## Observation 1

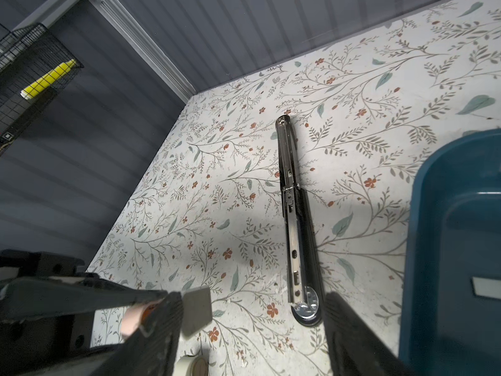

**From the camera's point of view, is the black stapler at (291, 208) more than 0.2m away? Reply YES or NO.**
YES

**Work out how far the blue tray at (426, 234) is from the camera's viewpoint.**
0.173m

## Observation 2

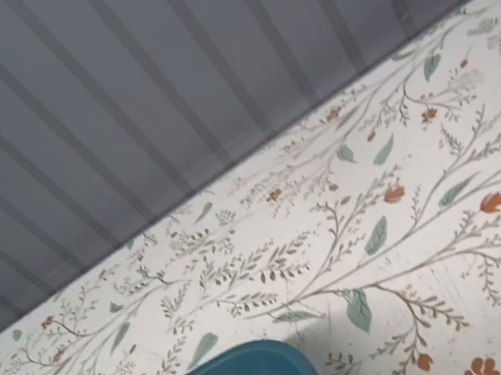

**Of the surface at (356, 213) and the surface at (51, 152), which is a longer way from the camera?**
The surface at (51, 152)

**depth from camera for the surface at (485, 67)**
0.388m

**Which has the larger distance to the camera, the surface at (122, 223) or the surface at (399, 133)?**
The surface at (122, 223)

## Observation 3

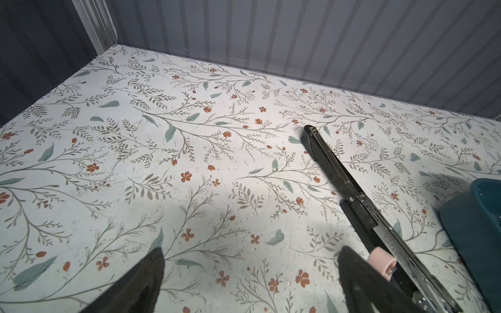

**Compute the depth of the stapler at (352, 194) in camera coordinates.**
0.257m

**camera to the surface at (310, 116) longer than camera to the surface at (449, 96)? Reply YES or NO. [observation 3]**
NO

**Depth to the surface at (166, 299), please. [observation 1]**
0.087m

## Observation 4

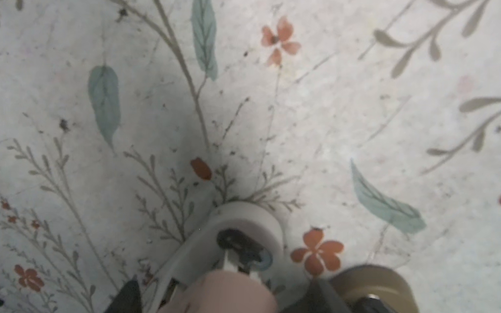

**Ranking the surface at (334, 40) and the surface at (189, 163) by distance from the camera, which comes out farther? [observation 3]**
The surface at (334, 40)

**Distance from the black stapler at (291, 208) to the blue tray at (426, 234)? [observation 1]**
0.134m

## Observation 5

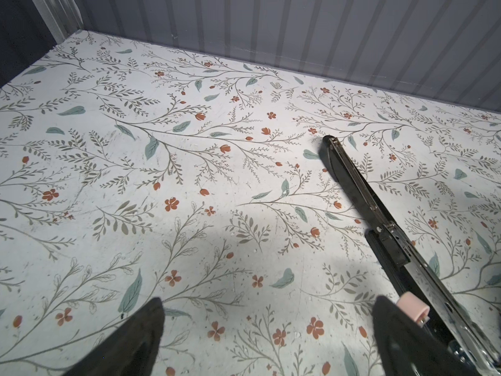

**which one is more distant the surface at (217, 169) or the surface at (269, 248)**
The surface at (217, 169)

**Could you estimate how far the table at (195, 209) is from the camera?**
0.257m

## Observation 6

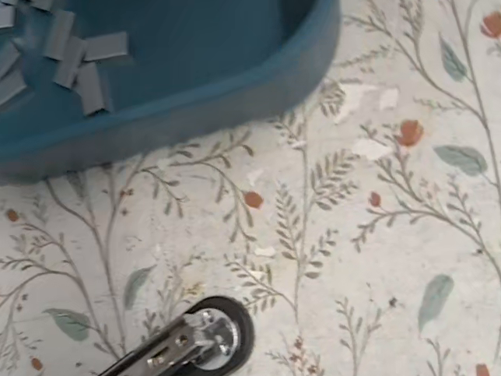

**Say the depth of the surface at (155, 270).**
0.279m

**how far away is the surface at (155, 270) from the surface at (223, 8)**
0.135m

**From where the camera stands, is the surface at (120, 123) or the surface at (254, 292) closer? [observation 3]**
The surface at (254, 292)

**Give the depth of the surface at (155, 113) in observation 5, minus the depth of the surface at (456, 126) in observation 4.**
0.244m

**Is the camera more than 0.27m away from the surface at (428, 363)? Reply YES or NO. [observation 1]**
NO

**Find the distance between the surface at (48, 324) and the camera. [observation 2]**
0.569m

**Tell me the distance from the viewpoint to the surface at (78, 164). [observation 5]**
0.278m

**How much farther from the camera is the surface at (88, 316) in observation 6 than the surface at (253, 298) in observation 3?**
0.096m

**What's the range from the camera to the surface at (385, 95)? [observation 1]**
0.296m

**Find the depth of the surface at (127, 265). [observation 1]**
0.468m

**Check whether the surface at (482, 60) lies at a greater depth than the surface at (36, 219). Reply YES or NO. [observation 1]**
NO

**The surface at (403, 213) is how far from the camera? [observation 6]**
0.245m

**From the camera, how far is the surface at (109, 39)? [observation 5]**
0.436m

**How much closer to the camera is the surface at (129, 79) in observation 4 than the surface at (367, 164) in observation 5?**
0.225m

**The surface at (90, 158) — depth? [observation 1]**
0.604m

